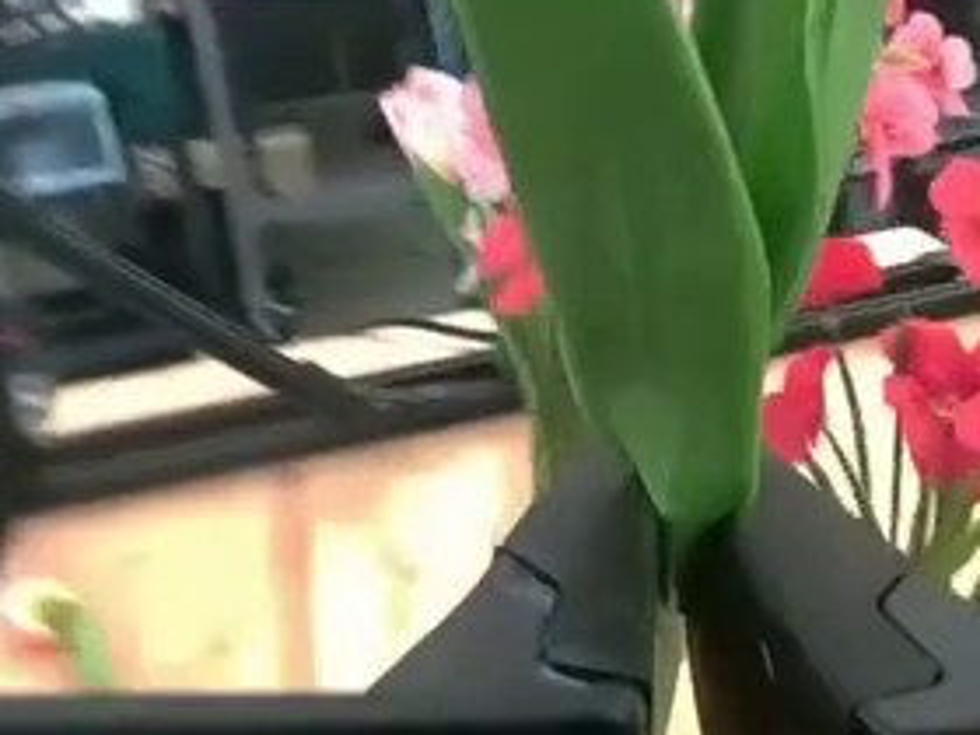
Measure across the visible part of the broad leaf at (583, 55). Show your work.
Real span ≈ 1.5 cm
Edges: (485, 88), (678, 25)
Span in pixels = sqrt((678 - 485)^2 + (88 - 25)^2) = 203 px
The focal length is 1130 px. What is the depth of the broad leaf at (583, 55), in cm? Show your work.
Distance from the camera = focal length * real span / span in pixels = 1130 * 1.5 / 203 = 8.3 cm
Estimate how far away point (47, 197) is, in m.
2.517
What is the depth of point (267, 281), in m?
3.020
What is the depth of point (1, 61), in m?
2.404
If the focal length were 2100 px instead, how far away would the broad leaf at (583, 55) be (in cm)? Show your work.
Distance from the camera = focal length * real span / span in pixels = 2100 * 1.5 / 203 = 15.5 cm
